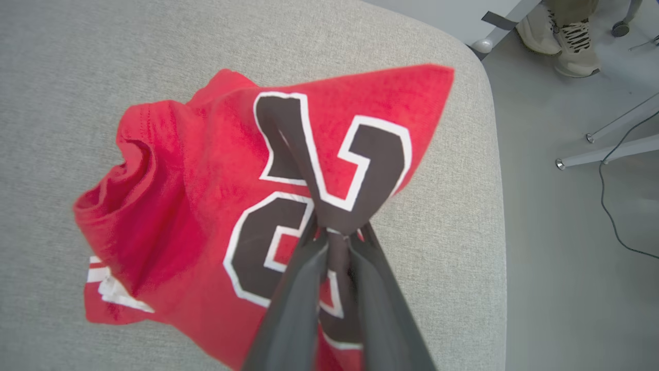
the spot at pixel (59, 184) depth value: 17.4 cm.
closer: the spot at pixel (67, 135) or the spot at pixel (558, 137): The spot at pixel (67, 135).
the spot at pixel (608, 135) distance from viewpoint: 112.9 cm.
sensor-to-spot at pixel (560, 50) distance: 117.0 cm.
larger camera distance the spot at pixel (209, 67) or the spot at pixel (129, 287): The spot at pixel (209, 67).
